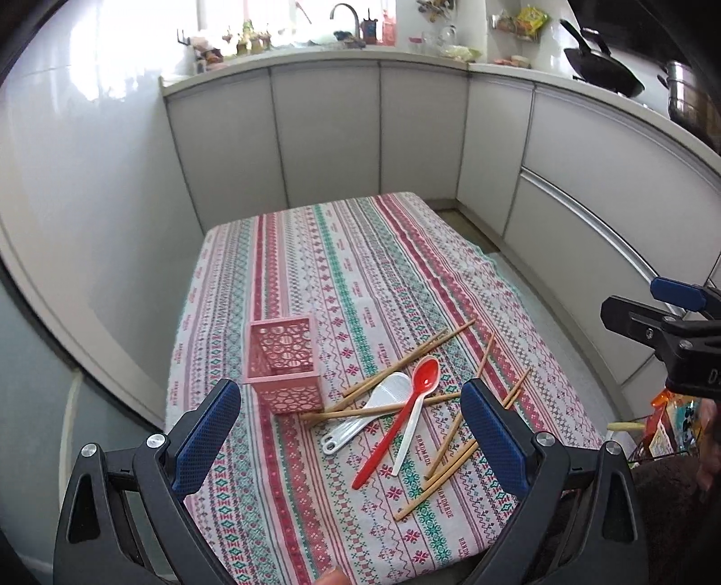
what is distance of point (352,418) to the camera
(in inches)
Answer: Close to 13 inches.
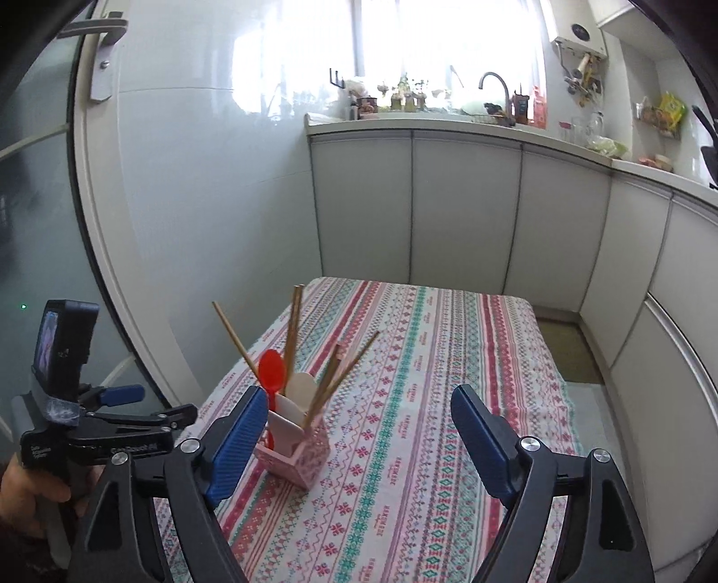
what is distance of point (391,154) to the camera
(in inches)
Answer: Close to 35 inches.
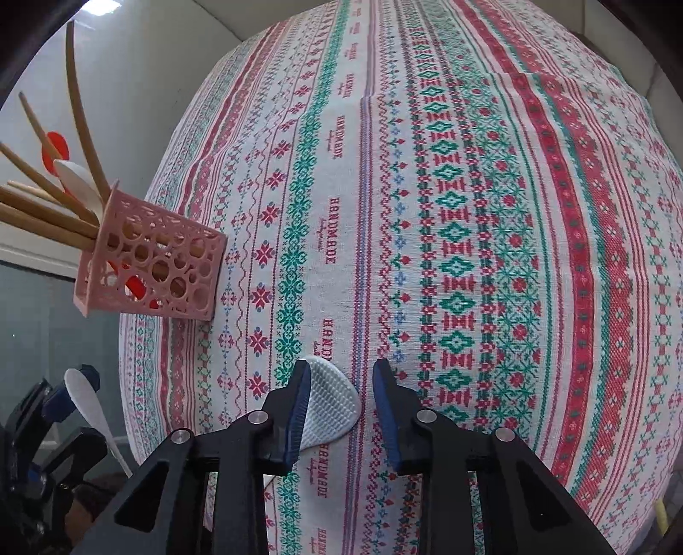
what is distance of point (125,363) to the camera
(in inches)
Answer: Close to 10 inches.
